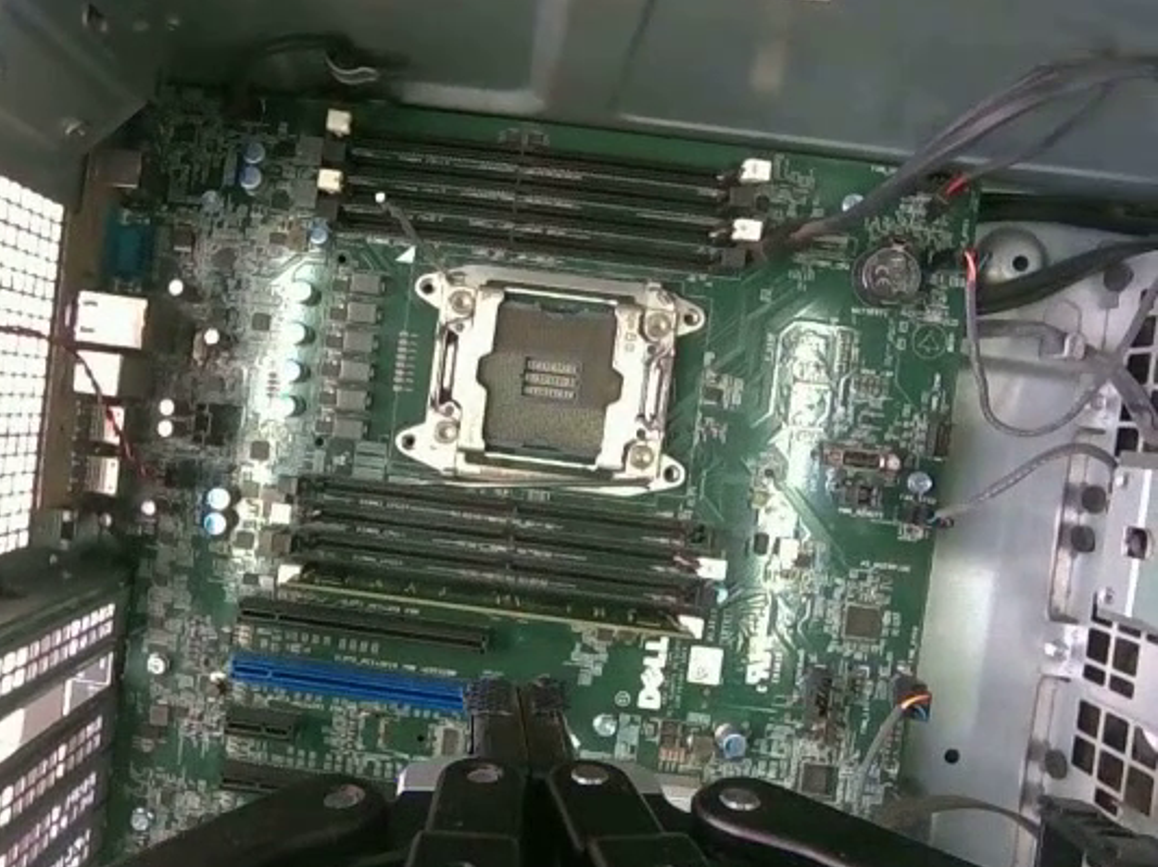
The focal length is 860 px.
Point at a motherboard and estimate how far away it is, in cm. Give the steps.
Pixel: (485, 396)
Edges: (76, 465), (933, 533)
Apparent span = √((933 - 76)² + (533 - 465)²) = 860 px
Physical span ≈ 30.9 cm
Depth = focal length × physical span / apparent span = 860 × 30.9 / 860 = 30.9 cm
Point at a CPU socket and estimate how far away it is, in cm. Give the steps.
Pixel: (552, 379)
Edges: (432, 368), (668, 395)
Apparent span = √((668 - 432)² + (395 - 368)²) = 238 px
Physical span ≈ 8.5 cm
Depth = focal length × physical span / apparent span = 860 × 8.5 / 238 = 30.7 cm
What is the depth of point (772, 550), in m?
0.309
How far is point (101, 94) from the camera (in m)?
0.247
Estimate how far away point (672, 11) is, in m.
0.224
